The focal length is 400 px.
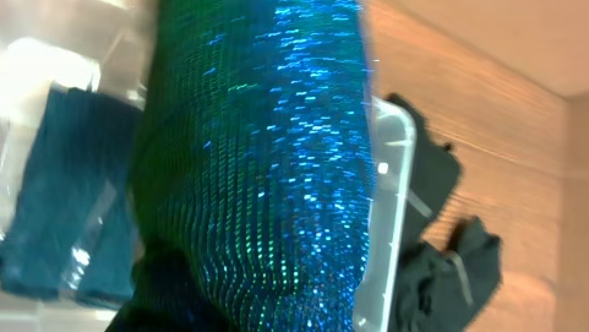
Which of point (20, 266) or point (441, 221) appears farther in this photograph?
point (441, 221)

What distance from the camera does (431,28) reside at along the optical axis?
0.663 metres

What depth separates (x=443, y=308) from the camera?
1.887 ft

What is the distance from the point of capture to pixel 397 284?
0.518 m

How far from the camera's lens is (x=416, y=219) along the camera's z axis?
0.544 meters

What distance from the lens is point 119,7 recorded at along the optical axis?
0.284 meters

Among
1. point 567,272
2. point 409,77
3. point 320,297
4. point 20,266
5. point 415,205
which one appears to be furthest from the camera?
point 567,272

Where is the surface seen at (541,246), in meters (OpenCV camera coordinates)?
(0.490, 0.161, 0.789)

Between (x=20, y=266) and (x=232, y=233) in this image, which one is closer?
(x=232, y=233)

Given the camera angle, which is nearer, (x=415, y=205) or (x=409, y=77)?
(x=415, y=205)

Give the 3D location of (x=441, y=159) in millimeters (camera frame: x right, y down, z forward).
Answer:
(208, -8, 569)

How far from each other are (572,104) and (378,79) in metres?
0.550

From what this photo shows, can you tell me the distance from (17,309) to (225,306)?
0.378m

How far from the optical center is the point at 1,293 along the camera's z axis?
1.114ft

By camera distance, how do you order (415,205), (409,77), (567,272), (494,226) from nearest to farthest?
(415,205)
(409,77)
(494,226)
(567,272)

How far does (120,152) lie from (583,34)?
0.712 metres

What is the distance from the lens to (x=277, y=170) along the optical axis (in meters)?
0.082

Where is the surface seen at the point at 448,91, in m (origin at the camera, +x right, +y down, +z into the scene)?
(0.258, -0.125, 0.675)

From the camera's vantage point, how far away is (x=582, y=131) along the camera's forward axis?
2.755 ft

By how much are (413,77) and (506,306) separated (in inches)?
17.67

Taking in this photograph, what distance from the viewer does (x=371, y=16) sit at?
0.595 meters

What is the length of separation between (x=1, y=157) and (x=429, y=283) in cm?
52.0

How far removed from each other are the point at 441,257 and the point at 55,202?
510mm
